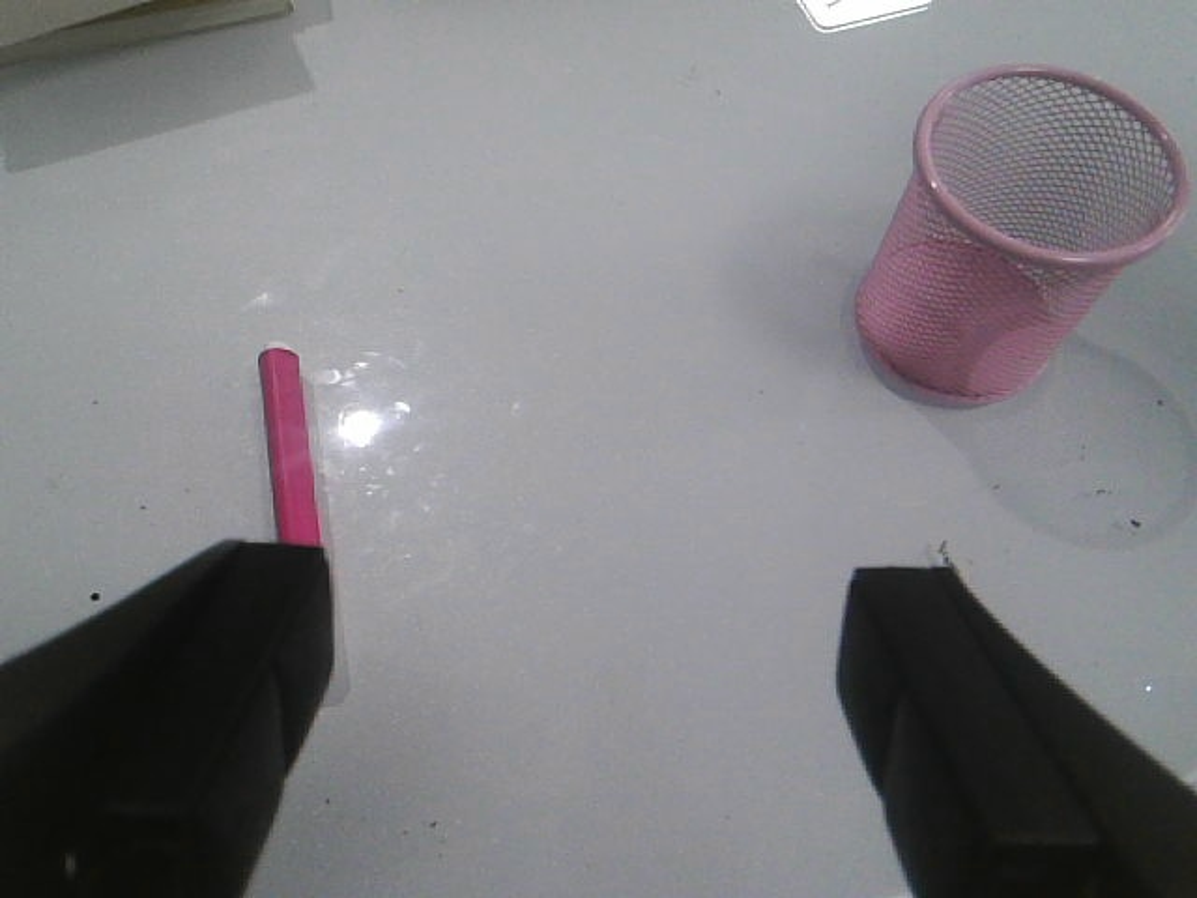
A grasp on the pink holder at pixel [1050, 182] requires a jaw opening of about 83 millimeters.
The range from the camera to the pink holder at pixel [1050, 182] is 348 millimeters.
